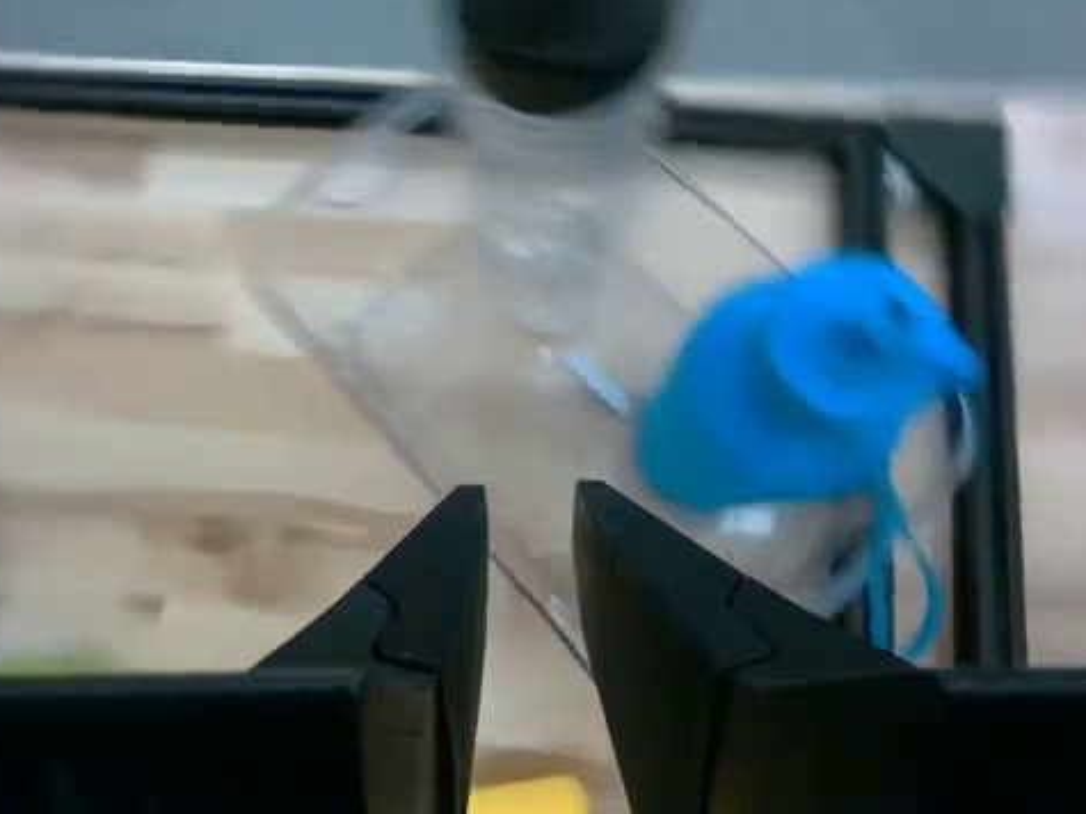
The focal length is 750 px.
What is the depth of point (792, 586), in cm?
35.3
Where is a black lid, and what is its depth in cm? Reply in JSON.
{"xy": [556, 46], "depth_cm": 20.9}
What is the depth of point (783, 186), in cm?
40.0
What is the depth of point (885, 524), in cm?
34.7
